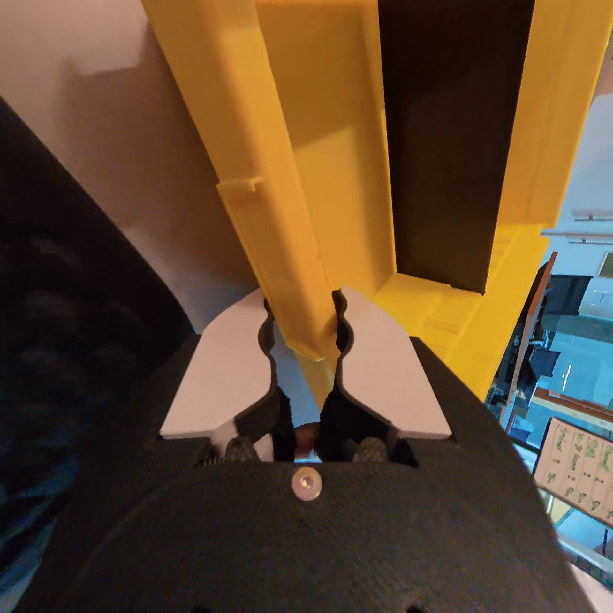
How far would I have to move to get from the spot at 332,106 to the spot at 467,109 in a straight line (centimeters)? Round it. Tell me briefly.
~8cm
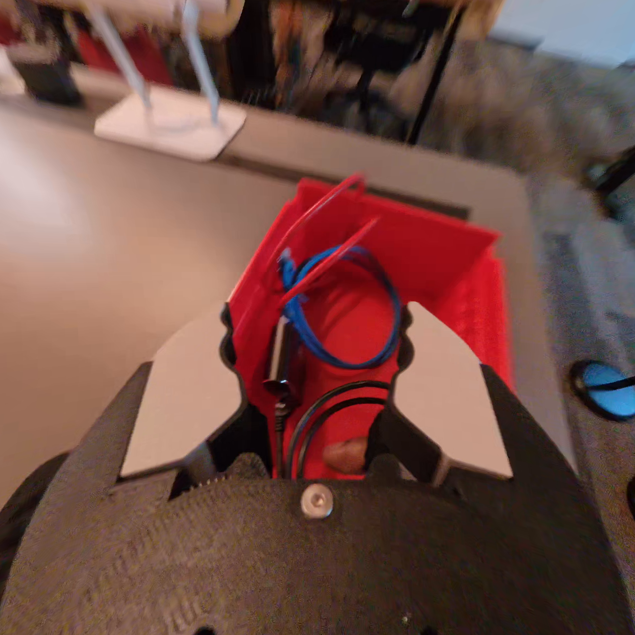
How far would I have to move to get from the bright red bag at 405,254 to the pale grey table at 103,240 in a straight line (centimeters)? Round it. Tell me briefly.
~39cm
